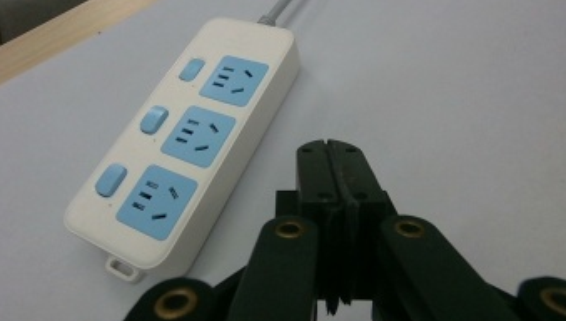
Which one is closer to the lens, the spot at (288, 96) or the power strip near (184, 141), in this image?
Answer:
power strip near (184, 141)
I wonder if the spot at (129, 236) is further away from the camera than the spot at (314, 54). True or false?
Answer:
False.
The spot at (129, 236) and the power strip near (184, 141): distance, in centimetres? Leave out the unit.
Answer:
5.8
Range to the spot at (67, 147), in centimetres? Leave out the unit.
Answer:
26.3
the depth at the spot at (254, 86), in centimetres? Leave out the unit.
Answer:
21.6
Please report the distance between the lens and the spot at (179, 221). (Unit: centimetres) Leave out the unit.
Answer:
18.4
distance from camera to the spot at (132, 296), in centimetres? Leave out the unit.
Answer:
20.1
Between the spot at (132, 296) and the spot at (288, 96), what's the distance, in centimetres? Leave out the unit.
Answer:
15.3
